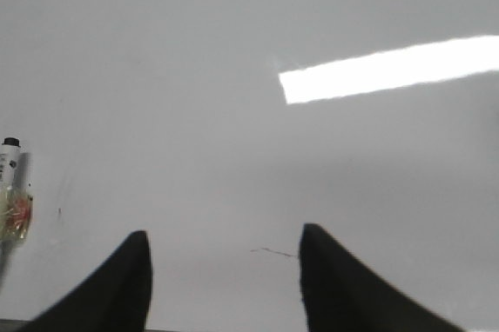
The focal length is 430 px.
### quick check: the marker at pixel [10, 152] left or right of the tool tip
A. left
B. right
A.

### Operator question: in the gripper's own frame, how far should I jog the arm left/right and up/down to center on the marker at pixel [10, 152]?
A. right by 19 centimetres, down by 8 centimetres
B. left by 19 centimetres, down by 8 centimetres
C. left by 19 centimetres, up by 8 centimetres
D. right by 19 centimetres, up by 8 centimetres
B.

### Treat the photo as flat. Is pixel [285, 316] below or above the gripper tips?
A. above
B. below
B.

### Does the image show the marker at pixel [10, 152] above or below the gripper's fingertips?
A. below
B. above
B.

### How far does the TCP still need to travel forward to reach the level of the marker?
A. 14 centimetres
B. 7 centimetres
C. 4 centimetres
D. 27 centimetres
D.

